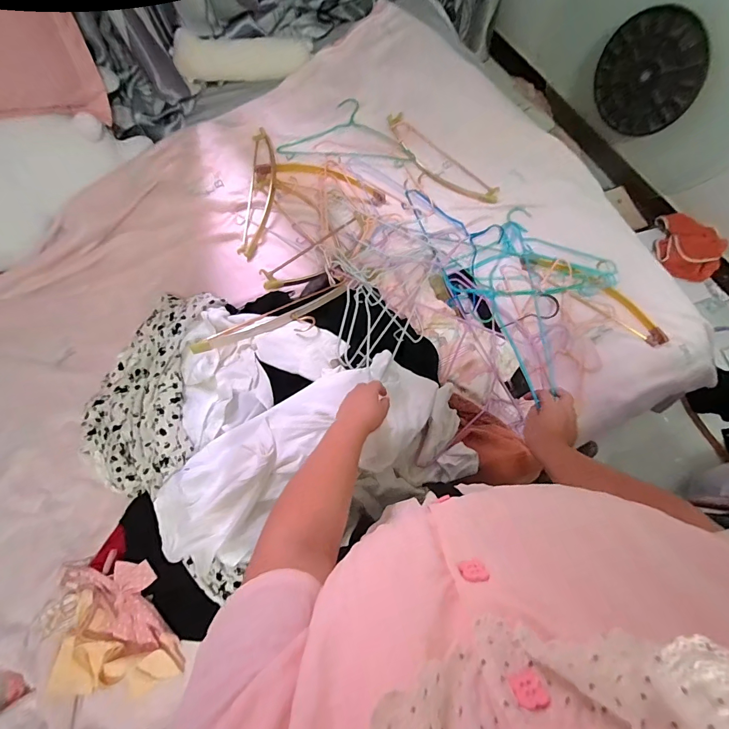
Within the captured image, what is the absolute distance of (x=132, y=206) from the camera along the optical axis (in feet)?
3.503

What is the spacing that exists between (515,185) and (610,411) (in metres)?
0.592

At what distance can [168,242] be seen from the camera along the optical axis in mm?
978

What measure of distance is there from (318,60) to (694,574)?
1.363 metres

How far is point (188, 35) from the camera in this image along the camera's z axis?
1.019m

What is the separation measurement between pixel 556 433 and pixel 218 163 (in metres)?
1.061

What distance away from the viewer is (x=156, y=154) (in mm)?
1062

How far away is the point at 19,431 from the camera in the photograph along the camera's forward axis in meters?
0.894

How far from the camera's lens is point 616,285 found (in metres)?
0.889

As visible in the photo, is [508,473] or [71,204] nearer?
[508,473]

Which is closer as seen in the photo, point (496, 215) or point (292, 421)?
point (292, 421)

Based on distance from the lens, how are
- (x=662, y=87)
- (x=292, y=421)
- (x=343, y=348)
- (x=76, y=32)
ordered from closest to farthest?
(x=292, y=421) → (x=343, y=348) → (x=76, y=32) → (x=662, y=87)

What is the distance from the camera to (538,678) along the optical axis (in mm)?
174

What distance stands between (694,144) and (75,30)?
5.382 feet

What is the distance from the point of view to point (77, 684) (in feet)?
2.378

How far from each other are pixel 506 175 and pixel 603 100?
2.003 feet

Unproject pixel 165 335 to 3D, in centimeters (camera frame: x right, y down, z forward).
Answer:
(-42.2, -6.1, 81.4)

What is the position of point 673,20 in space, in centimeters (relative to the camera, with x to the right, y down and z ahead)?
(78.5, -87.5, 97.7)

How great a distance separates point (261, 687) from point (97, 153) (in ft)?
3.965

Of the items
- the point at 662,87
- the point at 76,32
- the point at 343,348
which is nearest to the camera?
the point at 343,348

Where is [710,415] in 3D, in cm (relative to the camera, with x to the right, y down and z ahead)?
(108.8, 16.1, 121.0)

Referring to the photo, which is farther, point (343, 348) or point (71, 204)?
point (71, 204)

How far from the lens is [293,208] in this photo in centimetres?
101.4
